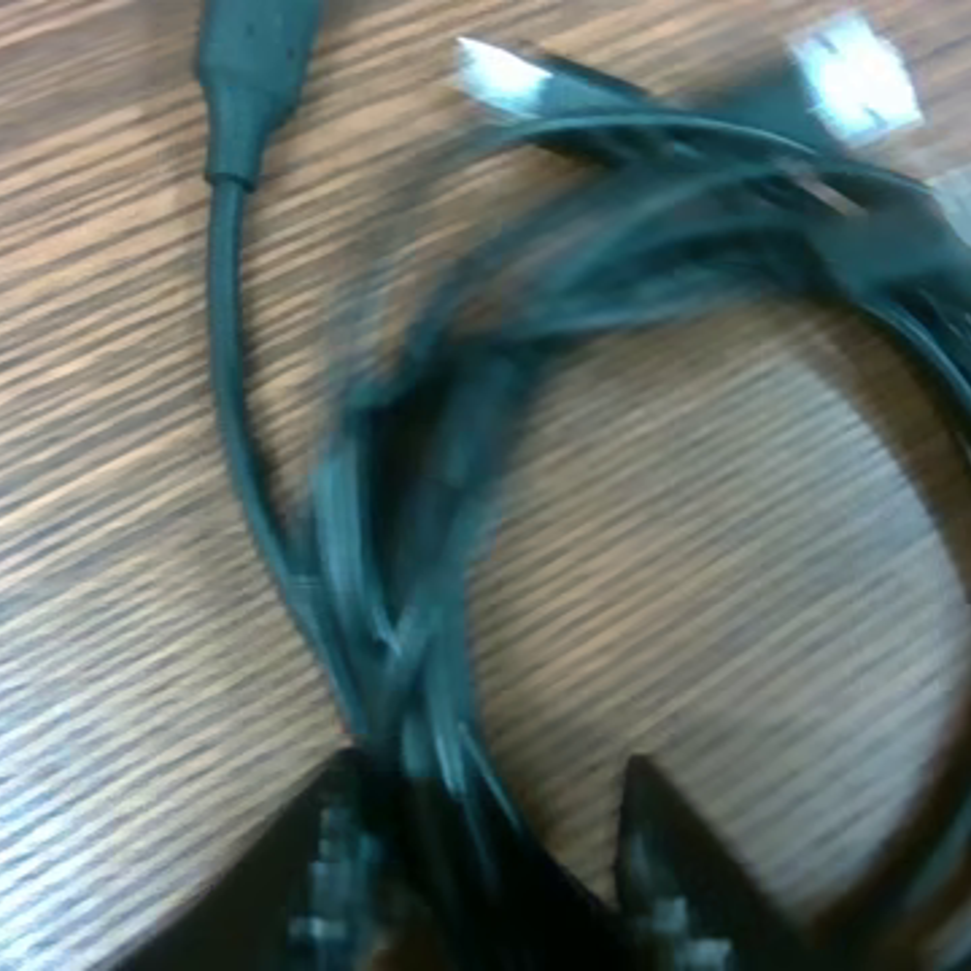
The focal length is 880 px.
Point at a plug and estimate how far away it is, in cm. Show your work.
Location: (236, 79)
Edge pixels: (200, 82), (302, 97)
Apparent size = sqrt((302 - 200)**2 + (97 - 82)**2) = 103 px
Actual size ~ 1.3 cm
Distance = focal length * actual size / apparent size = 880 * 1.3 / 103 = 11.1 cm
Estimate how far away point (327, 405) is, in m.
0.112
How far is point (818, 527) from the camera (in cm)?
12.0
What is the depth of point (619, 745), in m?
0.110
